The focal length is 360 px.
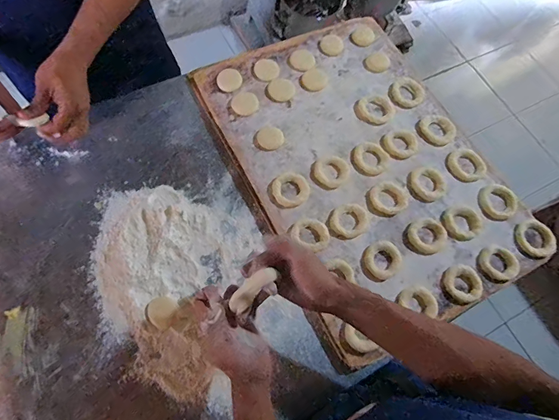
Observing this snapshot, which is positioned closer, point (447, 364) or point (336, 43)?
point (447, 364)

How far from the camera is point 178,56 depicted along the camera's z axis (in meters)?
1.873

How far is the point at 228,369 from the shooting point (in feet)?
1.306

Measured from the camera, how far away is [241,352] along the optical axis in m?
0.409

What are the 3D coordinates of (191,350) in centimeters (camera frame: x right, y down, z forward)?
(-13.0, 20.6, 51.5)

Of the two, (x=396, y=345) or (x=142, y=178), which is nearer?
(x=396, y=345)

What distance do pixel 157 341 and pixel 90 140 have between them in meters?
0.368

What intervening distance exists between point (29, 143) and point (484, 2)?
2709mm

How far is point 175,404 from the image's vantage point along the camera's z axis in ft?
1.616

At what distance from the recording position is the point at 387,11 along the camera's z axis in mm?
1860

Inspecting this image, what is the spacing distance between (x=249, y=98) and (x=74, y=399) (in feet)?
1.821

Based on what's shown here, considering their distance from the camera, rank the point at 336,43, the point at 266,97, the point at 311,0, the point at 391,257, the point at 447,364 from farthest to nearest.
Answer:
the point at 311,0, the point at 336,43, the point at 266,97, the point at 391,257, the point at 447,364

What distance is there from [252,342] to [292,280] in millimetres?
96

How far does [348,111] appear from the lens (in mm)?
688

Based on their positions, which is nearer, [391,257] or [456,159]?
[391,257]

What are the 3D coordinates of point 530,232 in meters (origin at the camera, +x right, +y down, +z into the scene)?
(0.428, 0.039, 0.641)

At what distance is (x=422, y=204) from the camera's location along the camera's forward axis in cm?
63.1

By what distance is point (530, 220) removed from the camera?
0.647 m

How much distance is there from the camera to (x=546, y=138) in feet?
6.584

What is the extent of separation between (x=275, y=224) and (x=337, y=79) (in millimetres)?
325

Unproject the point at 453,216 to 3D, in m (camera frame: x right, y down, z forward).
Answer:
(0.289, 0.012, 0.619)

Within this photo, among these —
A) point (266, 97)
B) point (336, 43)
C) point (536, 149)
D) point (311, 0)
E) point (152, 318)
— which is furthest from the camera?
point (536, 149)

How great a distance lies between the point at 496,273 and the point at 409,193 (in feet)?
0.593
